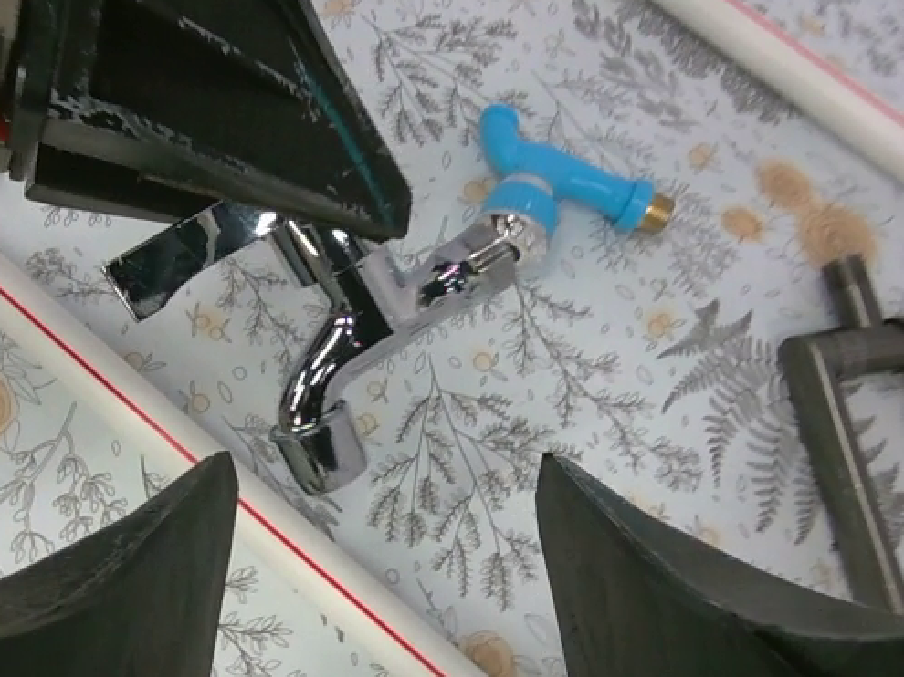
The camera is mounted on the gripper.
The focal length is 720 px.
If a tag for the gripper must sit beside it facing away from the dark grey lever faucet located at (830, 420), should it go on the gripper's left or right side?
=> Left
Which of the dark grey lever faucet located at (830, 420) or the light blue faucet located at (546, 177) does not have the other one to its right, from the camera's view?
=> The dark grey lever faucet
